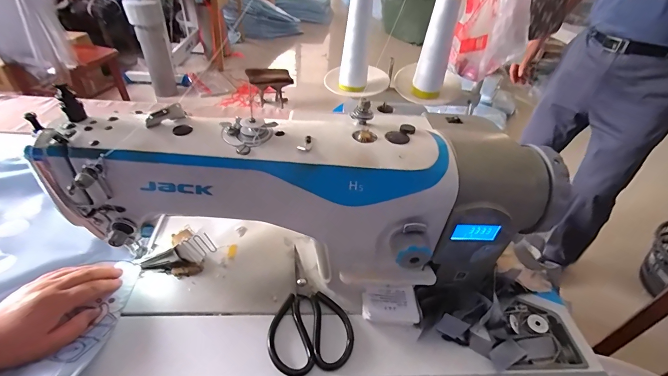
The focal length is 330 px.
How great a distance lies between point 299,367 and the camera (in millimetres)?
379

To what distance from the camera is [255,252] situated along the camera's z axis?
1.689ft

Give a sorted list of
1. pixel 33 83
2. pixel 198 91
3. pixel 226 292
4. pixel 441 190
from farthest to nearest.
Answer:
pixel 198 91
pixel 33 83
pixel 226 292
pixel 441 190

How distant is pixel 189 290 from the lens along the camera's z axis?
455 millimetres

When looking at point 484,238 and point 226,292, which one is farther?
point 226,292

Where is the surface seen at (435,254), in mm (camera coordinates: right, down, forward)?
(126, 82, 401)

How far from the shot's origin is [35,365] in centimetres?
34.9

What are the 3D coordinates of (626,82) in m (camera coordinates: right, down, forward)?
(0.915, -0.331, 1.018)

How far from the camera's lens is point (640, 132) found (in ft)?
3.35

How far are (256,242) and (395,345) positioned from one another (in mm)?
262

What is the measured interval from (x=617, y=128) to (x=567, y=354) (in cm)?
98.4

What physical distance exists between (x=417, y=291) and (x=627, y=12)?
1.11m

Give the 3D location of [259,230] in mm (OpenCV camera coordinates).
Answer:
(-127, 73, 550)

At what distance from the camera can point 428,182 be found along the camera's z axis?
1.096ft

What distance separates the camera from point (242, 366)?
37.9cm

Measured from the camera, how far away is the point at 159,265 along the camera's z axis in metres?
0.47

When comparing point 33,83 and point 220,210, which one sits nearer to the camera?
point 220,210

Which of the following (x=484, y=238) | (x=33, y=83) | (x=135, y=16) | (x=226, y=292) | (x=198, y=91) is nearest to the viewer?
(x=484, y=238)

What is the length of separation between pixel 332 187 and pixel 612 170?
47.65 inches

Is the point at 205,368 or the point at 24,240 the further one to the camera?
the point at 24,240

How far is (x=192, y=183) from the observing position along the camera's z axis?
0.34 meters

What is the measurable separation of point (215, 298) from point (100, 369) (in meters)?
0.14

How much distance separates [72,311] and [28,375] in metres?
0.07
